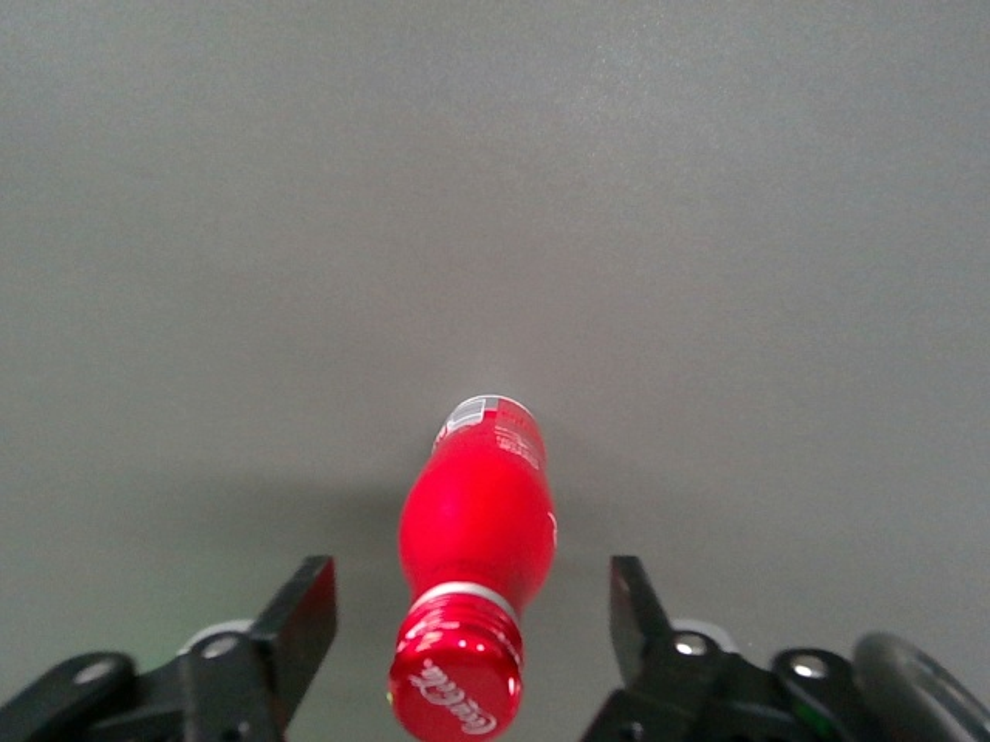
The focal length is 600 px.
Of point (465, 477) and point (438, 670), point (465, 477) is lower.
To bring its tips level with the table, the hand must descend 15.3 centimetres.
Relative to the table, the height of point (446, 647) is 18.6 centimetres.
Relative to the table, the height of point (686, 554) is 0.0 centimetres.
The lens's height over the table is 29.9 centimetres.
